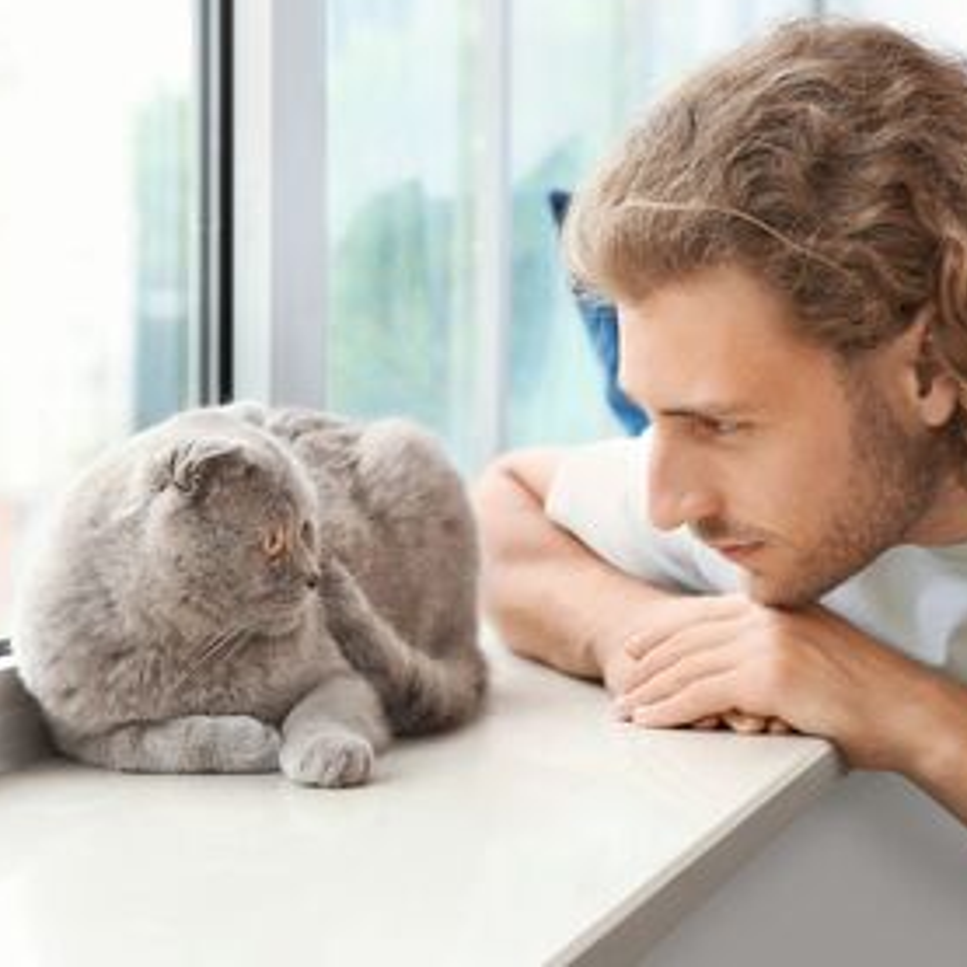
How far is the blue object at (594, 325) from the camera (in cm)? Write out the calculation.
Opposite edges: (558, 189), (635, 435)
Physical size ≈ 21.8 cm
Size in the image = sqrt((635 - 558)^2 + (435 - 189)^2) = 258 px
Focal length ≈ 1810 px
Depth = focal length * physical size / size in the image = 1810 * 21.8 / 258 = 152.9 cm
